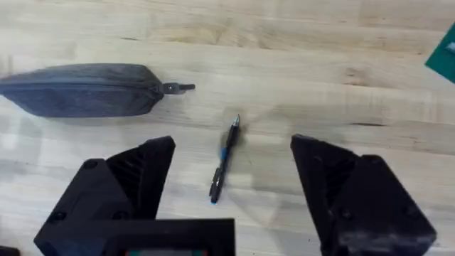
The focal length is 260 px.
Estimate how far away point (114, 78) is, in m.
0.350
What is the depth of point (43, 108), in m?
0.389
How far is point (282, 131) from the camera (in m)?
0.408
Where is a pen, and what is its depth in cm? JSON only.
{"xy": [220, 173], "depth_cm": 41.0}
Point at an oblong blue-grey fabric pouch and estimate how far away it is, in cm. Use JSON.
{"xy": [100, 89], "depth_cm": 35.2}
